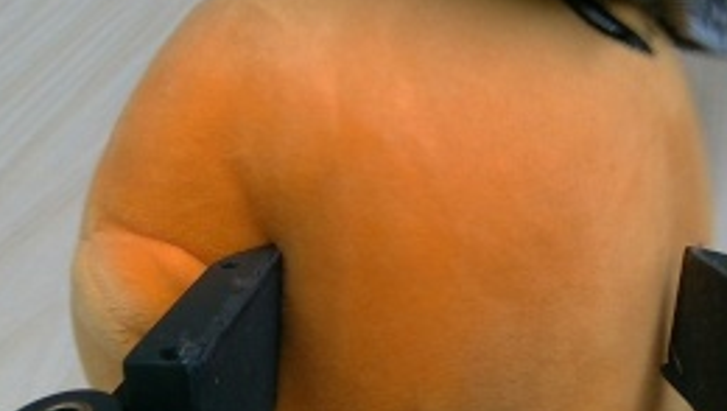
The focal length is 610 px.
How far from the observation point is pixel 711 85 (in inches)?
9.19

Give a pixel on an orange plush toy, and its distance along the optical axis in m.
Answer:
[437,163], 0.082 m

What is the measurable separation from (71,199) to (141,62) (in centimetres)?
7.2

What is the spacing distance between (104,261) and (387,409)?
0.05 metres

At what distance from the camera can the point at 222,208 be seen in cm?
9.4

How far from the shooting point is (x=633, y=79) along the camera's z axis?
9.0 cm

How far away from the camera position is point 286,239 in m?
0.09

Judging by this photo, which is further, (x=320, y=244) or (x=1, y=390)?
(x=1, y=390)

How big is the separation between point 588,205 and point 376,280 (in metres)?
0.03

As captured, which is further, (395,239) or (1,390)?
(1,390)

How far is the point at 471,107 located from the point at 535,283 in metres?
0.03

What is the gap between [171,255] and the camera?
3.81 inches

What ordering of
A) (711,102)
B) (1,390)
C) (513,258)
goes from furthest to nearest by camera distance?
(711,102), (1,390), (513,258)

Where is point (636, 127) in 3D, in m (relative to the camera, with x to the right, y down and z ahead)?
(0.041, -0.012, 0.088)

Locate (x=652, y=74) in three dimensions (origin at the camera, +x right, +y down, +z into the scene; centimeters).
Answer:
(4.6, -2.1, 9.3)

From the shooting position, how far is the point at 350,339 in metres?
0.09

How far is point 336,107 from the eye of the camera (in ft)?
0.29

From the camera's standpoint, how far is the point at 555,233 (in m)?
0.08
